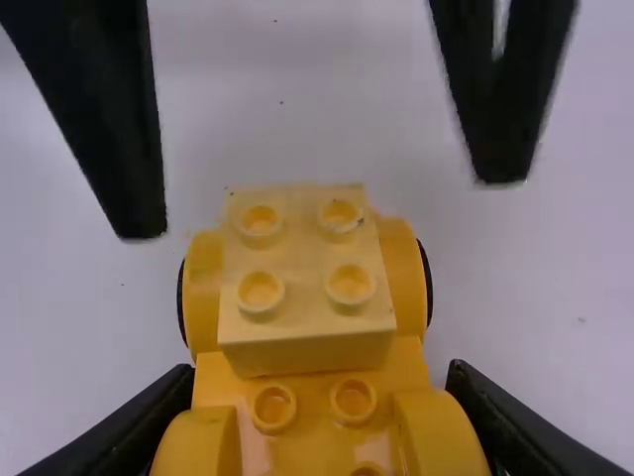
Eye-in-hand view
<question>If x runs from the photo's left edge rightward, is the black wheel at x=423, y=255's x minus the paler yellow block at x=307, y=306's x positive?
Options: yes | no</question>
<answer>yes</answer>
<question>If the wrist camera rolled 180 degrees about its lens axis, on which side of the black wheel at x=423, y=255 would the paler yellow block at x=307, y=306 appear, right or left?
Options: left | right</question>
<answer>right</answer>
